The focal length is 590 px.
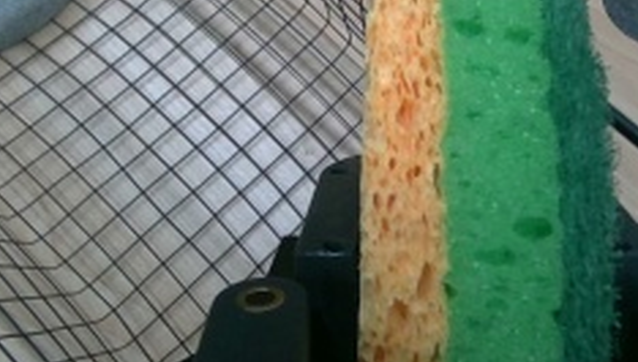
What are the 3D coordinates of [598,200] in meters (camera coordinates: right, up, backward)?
(0.030, -0.002, -0.060)

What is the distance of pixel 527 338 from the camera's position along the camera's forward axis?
5.9cm

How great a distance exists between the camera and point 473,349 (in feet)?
0.20

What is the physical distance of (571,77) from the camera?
6.3cm

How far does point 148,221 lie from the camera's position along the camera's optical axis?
239 millimetres

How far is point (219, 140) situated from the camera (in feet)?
0.81

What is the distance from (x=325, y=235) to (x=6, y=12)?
0.708ft

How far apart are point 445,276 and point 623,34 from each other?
0.798 ft

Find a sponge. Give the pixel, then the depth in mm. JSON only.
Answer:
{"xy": [486, 219], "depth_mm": 61}

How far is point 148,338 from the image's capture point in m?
0.23

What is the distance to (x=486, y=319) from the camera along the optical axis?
6.0cm

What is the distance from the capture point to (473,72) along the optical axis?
65mm

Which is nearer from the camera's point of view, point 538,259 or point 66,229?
point 538,259

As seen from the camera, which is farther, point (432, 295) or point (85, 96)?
point (85, 96)

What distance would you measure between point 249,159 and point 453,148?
18.5 centimetres

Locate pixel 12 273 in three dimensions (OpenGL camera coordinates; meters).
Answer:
(-0.112, -0.034, -0.237)
